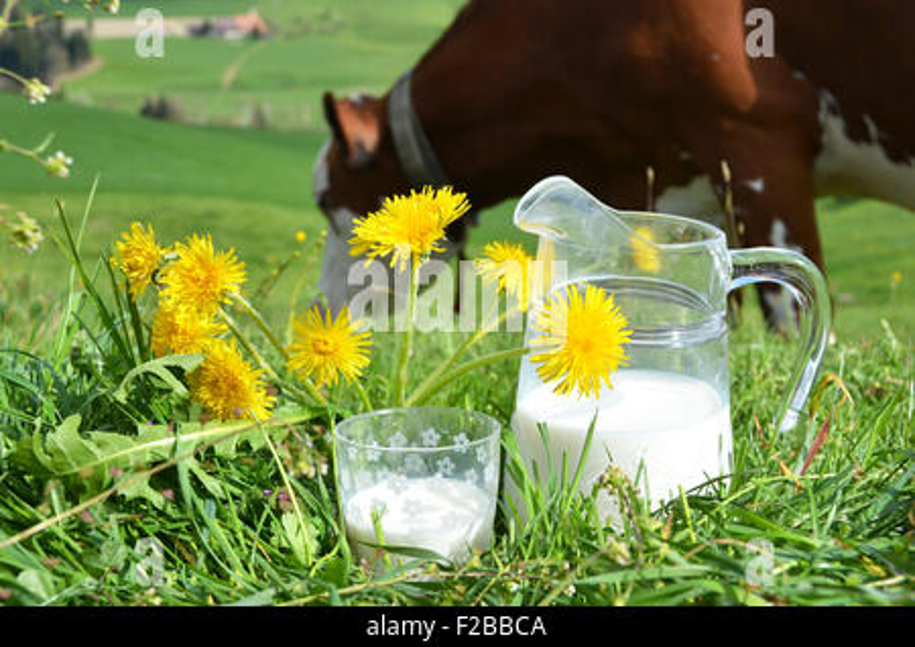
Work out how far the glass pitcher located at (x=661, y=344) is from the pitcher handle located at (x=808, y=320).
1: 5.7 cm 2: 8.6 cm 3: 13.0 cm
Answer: 2
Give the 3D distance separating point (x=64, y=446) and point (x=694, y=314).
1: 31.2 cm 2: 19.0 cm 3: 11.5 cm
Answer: 1
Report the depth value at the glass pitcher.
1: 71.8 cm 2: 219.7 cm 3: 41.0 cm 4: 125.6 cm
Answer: 1
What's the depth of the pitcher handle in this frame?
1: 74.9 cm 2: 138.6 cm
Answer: 1
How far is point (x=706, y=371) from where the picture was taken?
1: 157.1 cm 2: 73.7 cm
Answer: 2
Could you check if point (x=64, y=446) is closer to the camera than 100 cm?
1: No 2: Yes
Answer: 2
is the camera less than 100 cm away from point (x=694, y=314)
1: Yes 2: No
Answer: 1
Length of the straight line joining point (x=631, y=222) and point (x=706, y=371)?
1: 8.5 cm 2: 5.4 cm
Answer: 1
